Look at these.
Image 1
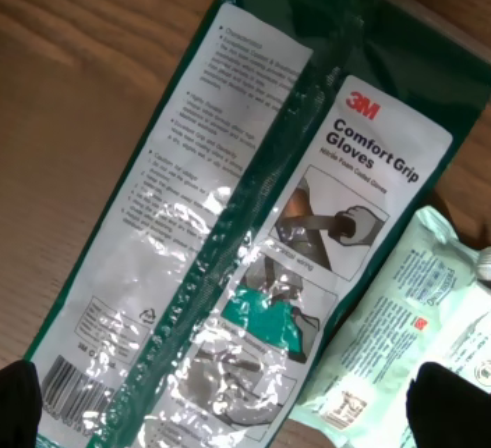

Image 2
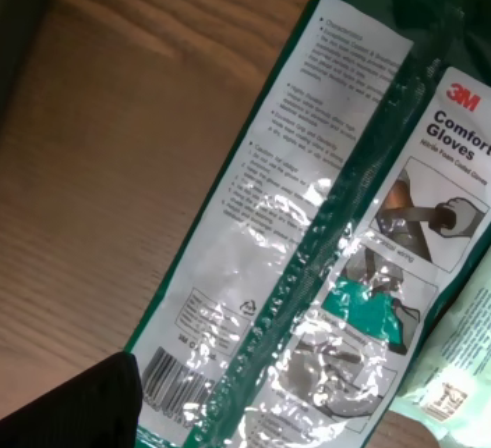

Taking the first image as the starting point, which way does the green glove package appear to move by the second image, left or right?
Right.
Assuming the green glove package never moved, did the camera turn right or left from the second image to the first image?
Right.
